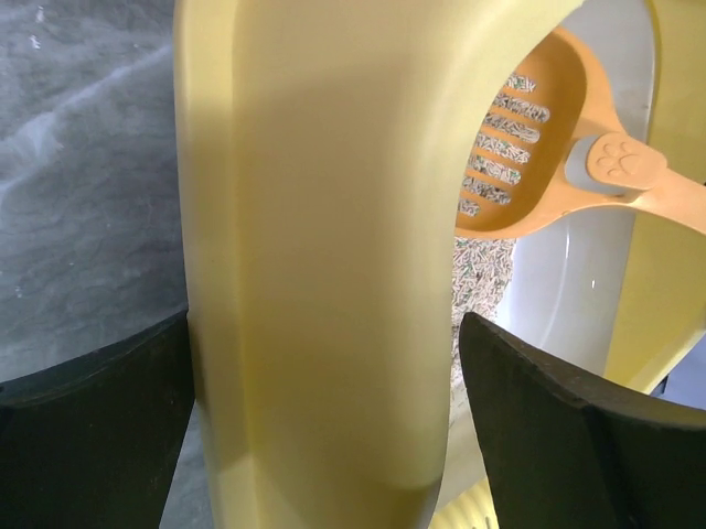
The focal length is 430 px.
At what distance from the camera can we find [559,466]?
3.03 inches

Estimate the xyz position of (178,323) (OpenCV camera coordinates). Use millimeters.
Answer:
(-50, 16, 125)

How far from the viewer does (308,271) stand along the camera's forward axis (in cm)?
9.3

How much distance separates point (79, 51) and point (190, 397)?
0.132 meters

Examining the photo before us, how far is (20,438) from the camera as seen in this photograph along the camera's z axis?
65 mm

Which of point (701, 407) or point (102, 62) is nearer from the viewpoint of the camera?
point (102, 62)

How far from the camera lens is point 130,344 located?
0.348 ft

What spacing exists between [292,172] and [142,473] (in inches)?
3.15

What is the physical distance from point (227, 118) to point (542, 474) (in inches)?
3.89

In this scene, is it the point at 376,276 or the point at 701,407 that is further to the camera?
the point at 701,407

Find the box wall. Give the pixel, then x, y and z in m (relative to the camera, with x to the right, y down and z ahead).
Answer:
[320,220], at (-0.006, -0.010, 0.090)

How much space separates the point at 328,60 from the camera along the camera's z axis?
8.4 centimetres

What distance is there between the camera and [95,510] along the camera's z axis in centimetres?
8.5

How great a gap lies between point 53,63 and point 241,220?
0.116 m

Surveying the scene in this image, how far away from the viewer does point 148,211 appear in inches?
7.20

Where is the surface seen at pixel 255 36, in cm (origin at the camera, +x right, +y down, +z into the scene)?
(-2.0, -4.9, 9.1)

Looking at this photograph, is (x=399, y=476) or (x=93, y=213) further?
(x=93, y=213)

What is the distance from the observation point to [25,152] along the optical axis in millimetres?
154
